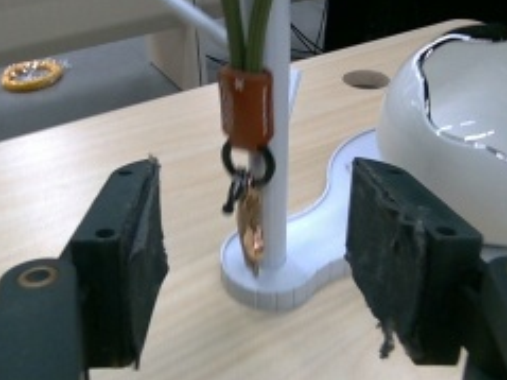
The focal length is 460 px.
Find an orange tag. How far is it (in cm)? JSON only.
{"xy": [247, 92], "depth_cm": 17.6}
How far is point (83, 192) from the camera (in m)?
0.357
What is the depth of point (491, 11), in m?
1.165
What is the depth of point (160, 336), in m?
0.245
